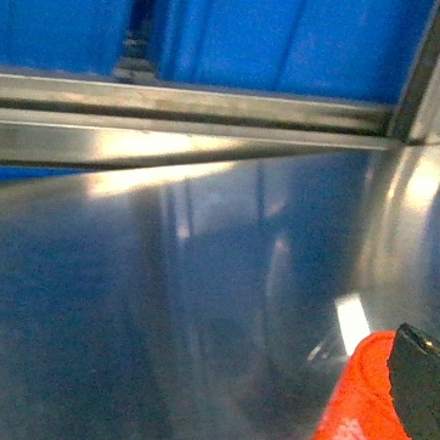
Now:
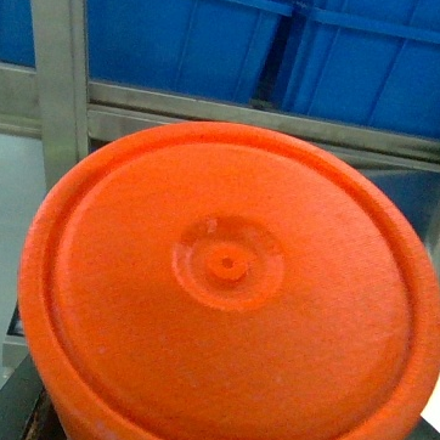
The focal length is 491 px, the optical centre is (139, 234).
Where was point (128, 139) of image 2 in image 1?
moved
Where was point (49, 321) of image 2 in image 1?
moved
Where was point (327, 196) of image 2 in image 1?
moved
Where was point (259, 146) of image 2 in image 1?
moved
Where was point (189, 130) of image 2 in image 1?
moved
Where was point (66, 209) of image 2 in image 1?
moved
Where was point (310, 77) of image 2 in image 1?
[193, 27]
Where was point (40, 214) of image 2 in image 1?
moved
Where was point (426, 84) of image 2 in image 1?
[349, 28]
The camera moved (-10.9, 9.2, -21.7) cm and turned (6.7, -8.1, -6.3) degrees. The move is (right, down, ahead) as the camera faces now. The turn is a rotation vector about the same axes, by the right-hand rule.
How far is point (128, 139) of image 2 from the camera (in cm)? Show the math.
Same point in image 1: it moved, so can't triangulate
Estimated depth ≈ 6.9 cm
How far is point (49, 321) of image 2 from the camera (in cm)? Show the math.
Same point in image 1: it moved, so can't triangulate
Estimated depth ≈ 6.2 cm
